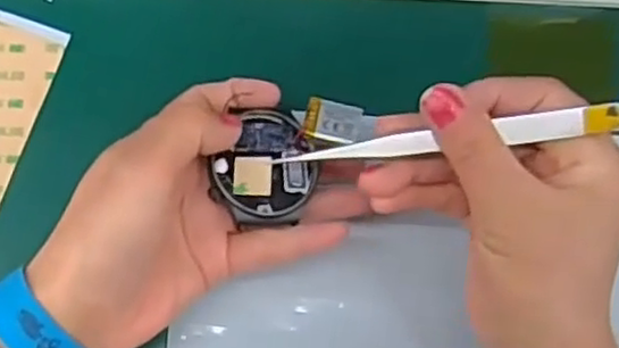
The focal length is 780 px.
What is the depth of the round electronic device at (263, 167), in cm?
31.6
